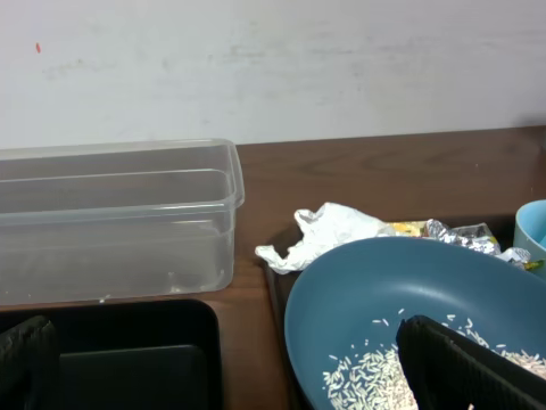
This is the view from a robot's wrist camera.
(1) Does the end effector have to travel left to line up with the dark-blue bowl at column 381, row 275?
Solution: no
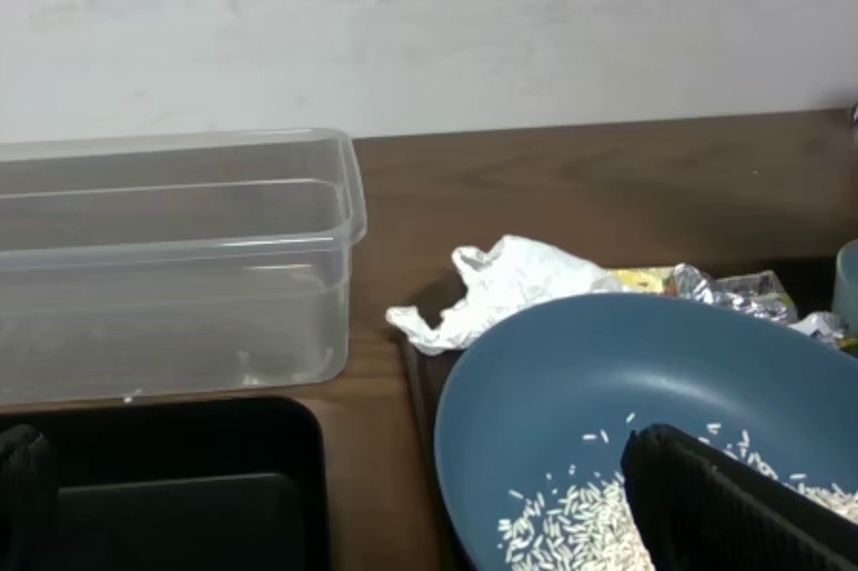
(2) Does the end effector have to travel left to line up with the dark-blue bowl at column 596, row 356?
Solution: no
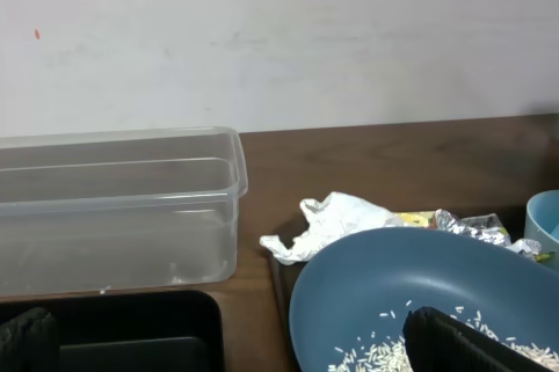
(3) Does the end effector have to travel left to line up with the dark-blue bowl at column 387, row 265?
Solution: no
